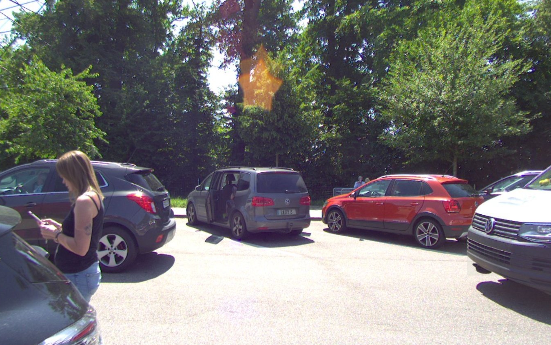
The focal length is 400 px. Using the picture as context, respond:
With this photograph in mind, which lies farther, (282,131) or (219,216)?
(282,131)

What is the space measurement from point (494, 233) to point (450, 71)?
14.7m

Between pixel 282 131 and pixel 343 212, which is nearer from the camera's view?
pixel 343 212

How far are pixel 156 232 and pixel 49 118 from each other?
46.6ft

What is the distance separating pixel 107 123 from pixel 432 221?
25.4 meters

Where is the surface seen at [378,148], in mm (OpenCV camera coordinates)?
(6086, -1395, 25048)

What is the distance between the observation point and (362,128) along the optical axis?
25.8m

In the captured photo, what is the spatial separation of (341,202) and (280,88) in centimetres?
970

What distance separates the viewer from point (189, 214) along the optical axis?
1158cm

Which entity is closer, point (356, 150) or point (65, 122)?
point (65, 122)

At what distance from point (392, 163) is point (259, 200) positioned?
1726cm

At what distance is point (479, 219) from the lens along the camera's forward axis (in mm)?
5821

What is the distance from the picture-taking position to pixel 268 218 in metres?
8.74

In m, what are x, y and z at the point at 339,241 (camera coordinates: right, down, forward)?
(1.39, 1.46, 9.07)

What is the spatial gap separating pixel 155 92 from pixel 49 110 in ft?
42.6

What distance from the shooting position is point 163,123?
1033 inches

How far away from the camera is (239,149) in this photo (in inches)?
1163

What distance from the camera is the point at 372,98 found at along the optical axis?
1062 inches

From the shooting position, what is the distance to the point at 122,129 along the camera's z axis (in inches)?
996

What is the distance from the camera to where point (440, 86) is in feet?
58.8

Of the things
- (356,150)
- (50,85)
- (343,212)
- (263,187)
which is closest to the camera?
(263,187)

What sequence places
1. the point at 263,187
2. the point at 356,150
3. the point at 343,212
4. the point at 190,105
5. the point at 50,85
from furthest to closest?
1. the point at 190,105
2. the point at 356,150
3. the point at 50,85
4. the point at 343,212
5. the point at 263,187

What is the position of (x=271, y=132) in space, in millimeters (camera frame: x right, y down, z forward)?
(-218, -1674, 17724)
